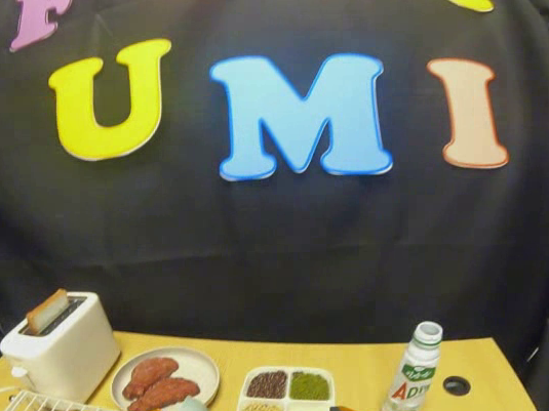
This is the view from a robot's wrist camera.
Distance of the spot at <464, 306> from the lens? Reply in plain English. Looking through the camera, the spot at <464, 306> is about 27.3 inches away.
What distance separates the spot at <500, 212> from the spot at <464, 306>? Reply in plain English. The spot at <500, 212> and the spot at <464, 306> sit about 10.9 inches from each other.
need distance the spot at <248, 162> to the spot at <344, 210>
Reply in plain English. Measured point to point, the spot at <248, 162> and the spot at <344, 210> are 8.7 inches apart.
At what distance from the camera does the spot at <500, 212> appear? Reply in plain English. The camera is separated from the spot at <500, 212> by 25.8 inches.
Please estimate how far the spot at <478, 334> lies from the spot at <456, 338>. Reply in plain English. Between the spot at <478, 334> and the spot at <456, 338>, the distance is 2.8 inches.
